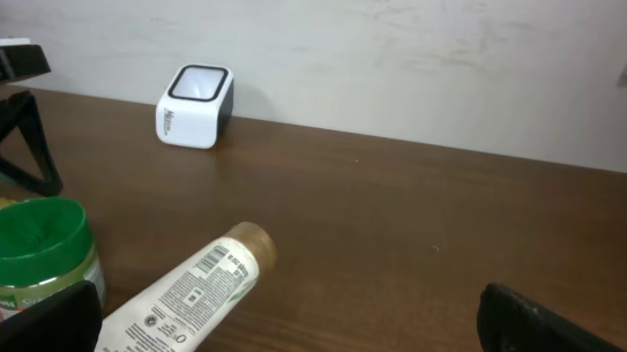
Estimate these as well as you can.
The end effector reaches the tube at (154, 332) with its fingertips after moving 8.4 cm left, 12.4 cm down and 9.9 cm forward.
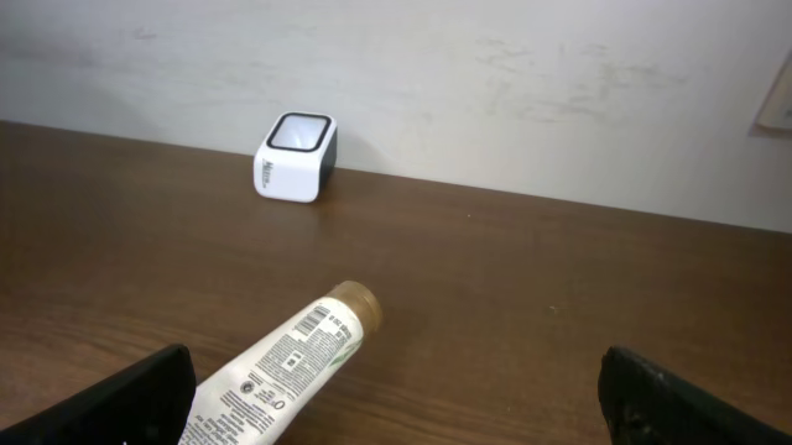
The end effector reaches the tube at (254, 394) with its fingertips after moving 8.3 cm left, 12.3 cm down and 10.2 cm forward.
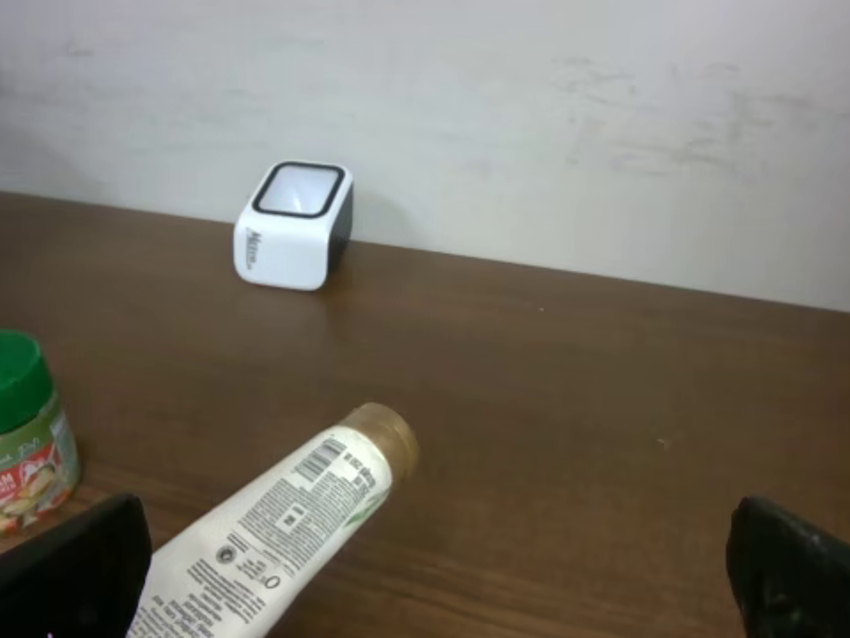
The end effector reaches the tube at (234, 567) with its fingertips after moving 8.3 cm left, 12.3 cm down and 10.1 cm forward.
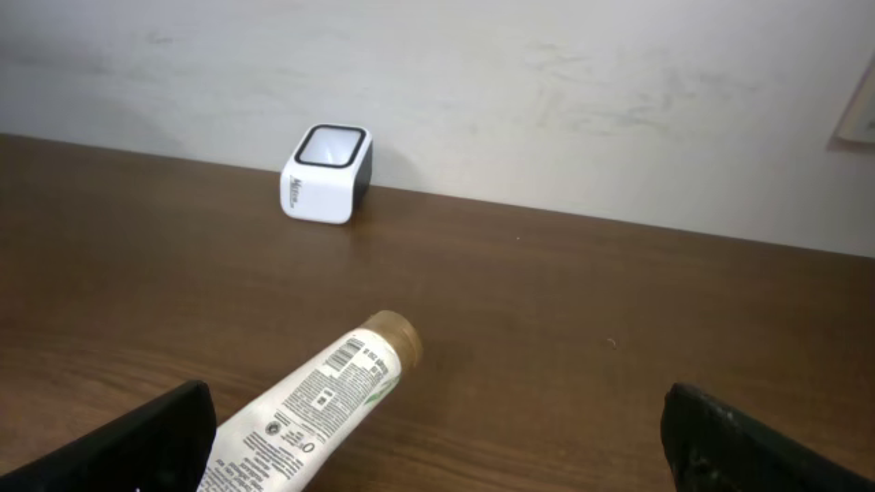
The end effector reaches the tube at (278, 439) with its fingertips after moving 8.4 cm left, 12.3 cm down and 10.0 cm forward.
